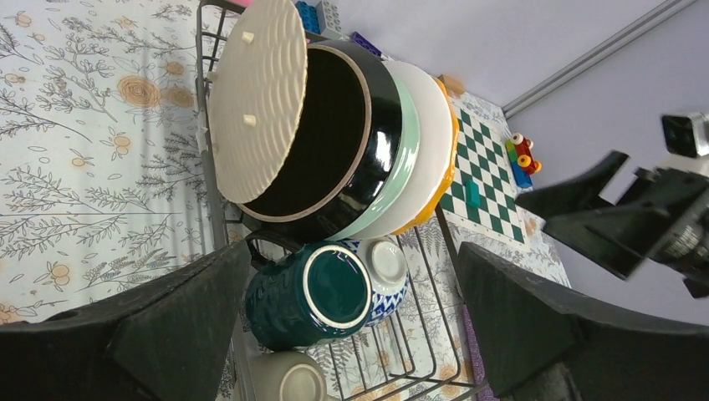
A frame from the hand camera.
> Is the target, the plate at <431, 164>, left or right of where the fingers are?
Right.
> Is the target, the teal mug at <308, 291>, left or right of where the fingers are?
Left.
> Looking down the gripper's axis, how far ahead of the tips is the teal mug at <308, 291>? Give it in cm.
~4.5 cm.
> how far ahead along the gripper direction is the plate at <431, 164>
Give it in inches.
~6.1 in.
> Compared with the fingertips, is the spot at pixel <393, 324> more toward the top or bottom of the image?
Bottom.
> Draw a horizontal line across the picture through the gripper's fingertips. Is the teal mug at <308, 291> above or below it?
Below.
